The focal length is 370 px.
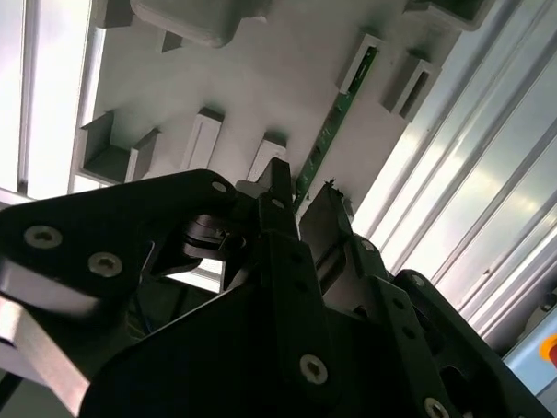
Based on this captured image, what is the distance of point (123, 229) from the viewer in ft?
0.256

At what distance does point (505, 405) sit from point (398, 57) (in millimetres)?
209

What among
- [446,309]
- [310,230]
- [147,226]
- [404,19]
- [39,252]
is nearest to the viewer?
[39,252]

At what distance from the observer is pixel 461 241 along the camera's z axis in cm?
30.8

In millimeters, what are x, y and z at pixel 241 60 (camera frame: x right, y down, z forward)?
(-24, -96, 235)

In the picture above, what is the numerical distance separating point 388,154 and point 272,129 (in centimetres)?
8.6

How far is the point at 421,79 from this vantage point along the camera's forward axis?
0.222 metres

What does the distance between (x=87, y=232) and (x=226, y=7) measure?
71mm

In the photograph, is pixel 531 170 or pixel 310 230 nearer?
pixel 310 230

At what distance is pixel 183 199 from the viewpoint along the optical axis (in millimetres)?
97

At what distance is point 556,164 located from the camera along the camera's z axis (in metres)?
0.272

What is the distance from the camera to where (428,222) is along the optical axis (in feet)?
0.984

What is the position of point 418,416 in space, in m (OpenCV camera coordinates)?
(0.024, 0.036, 0.063)

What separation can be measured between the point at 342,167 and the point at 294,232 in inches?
6.86

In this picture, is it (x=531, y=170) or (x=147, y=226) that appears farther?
(x=531, y=170)

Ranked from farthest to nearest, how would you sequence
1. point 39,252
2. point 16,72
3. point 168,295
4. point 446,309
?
point 168,295, point 16,72, point 446,309, point 39,252

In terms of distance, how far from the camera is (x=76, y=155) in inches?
9.09

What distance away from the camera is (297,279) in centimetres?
8.3

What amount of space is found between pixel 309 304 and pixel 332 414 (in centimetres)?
2.1

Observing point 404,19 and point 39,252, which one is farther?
point 404,19

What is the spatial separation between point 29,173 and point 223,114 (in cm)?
16.9

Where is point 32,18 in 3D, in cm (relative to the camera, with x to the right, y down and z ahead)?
(-15.9, -12.3, 23.3)

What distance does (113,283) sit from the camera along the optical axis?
0.216ft
